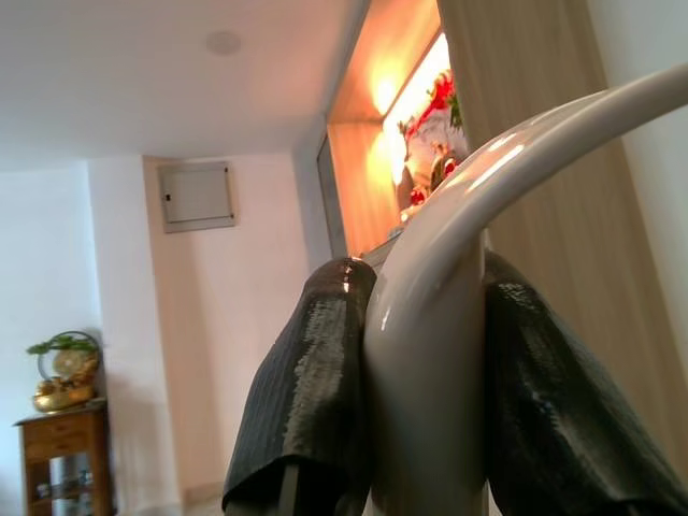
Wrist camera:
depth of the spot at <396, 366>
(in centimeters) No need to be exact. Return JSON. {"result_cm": 6}
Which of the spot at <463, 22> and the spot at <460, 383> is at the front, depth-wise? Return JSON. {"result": "spot at <460, 383>"}
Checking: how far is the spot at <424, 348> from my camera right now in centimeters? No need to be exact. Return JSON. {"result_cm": 6}
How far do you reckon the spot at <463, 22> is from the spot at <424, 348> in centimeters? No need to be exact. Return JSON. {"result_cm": 114}
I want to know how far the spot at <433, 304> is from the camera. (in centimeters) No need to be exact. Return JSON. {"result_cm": 6}
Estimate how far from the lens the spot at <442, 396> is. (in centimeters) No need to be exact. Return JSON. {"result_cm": 6}
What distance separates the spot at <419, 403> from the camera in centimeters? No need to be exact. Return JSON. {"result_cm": 6}
